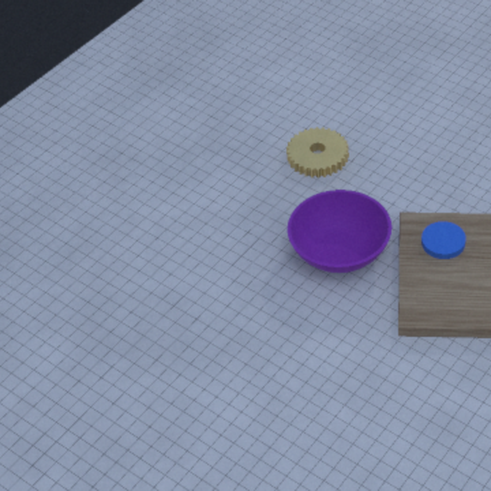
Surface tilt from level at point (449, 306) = 0°
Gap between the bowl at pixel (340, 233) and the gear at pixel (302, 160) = 1.9 inches
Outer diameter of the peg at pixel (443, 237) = 1.4 inches
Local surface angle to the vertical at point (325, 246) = 90°
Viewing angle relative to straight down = 42°
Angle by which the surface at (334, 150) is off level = 0°
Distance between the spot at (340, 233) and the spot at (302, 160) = 3.6 inches
